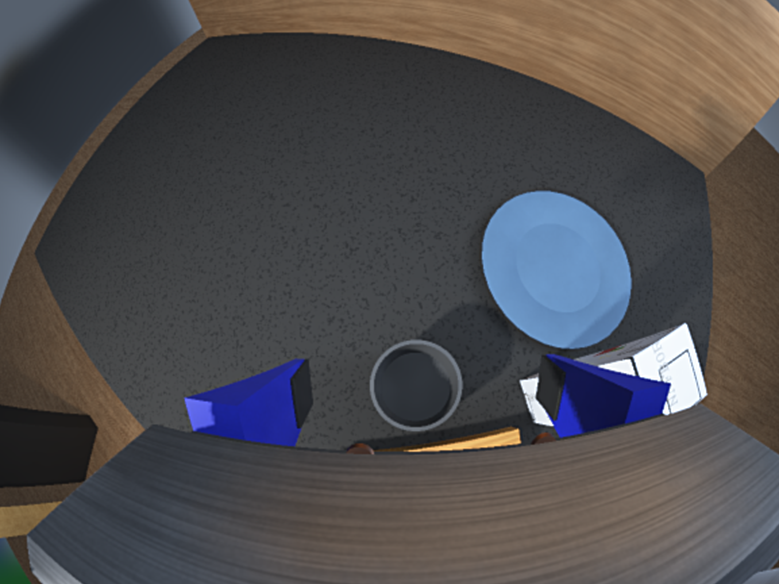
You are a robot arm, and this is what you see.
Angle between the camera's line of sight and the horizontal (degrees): 71 degrees
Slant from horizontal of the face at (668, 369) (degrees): 0 degrees
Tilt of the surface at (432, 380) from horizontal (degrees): 0 degrees
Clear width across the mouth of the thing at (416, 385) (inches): 3.2 inches
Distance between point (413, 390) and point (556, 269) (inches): 9.5 inches
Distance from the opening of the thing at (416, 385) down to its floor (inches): 2.3 inches
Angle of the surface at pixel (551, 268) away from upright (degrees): 90 degrees
